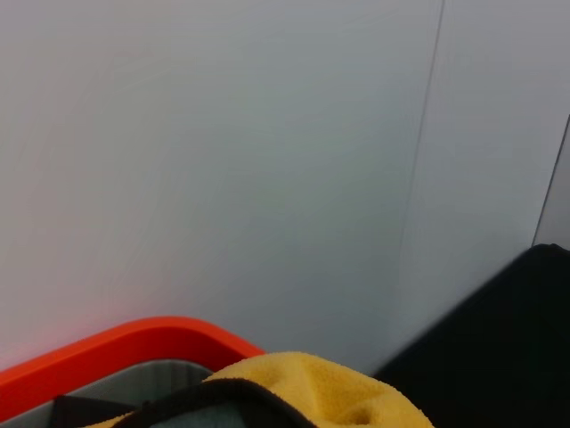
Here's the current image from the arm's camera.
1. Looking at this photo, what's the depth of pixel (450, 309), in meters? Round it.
0.64 m.
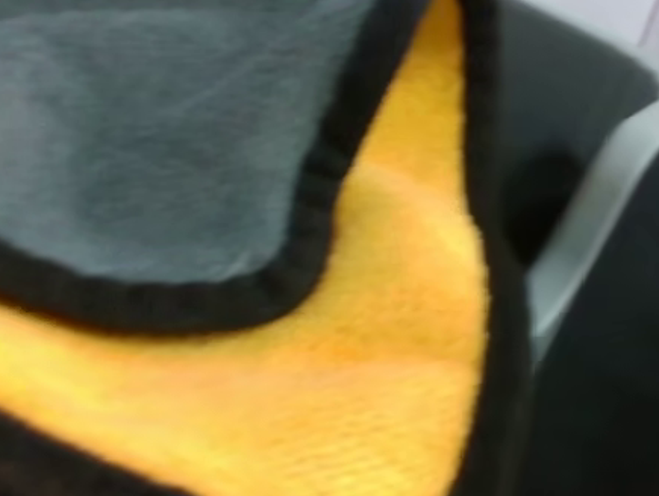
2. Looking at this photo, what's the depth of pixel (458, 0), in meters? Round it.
0.17 m.
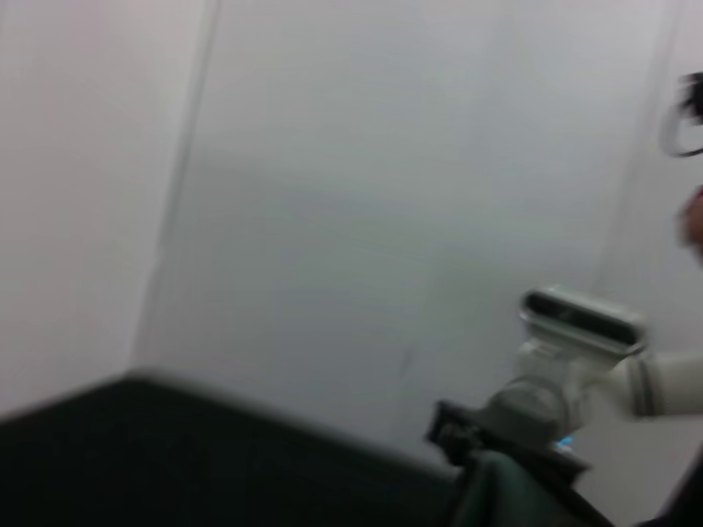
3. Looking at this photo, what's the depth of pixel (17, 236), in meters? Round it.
0.68 m.
